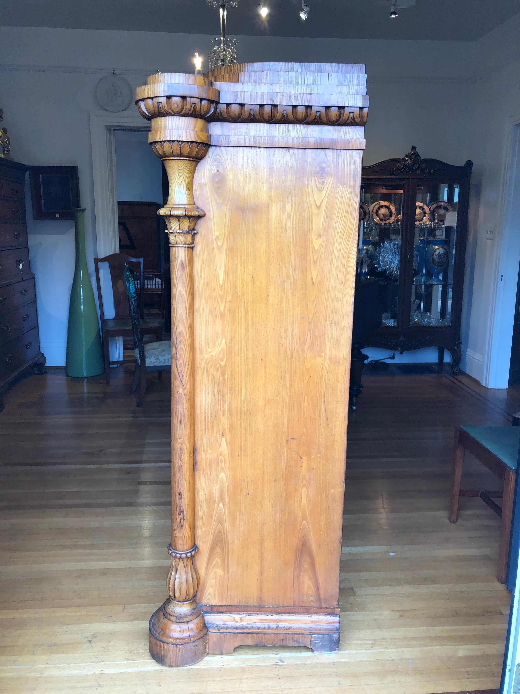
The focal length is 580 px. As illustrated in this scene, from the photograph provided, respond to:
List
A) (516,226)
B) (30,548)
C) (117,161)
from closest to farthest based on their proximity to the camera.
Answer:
(30,548), (516,226), (117,161)

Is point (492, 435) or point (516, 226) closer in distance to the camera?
point (492, 435)

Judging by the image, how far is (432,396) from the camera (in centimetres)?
476

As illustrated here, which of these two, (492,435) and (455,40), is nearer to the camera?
(492,435)

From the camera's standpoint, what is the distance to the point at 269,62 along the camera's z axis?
149 cm

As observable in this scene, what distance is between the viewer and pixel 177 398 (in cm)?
160

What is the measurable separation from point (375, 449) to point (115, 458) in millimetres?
1571

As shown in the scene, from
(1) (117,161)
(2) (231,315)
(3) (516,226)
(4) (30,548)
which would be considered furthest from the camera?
(1) (117,161)

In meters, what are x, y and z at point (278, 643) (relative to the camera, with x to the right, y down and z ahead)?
(0.06, 0.90, 1.76)

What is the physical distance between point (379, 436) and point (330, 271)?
242 cm

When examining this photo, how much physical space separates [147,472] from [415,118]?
13.8 ft

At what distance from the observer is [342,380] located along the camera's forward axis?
5.38ft

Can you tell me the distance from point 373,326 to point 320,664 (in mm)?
2777

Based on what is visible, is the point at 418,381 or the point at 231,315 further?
the point at 418,381

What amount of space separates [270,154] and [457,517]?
202 centimetres

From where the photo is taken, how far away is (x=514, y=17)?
454 centimetres

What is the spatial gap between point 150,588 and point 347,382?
1.15m

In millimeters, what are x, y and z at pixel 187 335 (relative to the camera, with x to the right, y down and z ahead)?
(-199, -33, 1579)

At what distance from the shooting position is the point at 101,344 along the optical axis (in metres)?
5.32

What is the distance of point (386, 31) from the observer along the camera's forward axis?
502 centimetres

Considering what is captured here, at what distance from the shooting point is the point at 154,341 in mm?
6195

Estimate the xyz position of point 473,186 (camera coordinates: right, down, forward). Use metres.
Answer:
(1.98, -1.48, 5.33)

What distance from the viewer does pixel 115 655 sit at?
70.4 inches
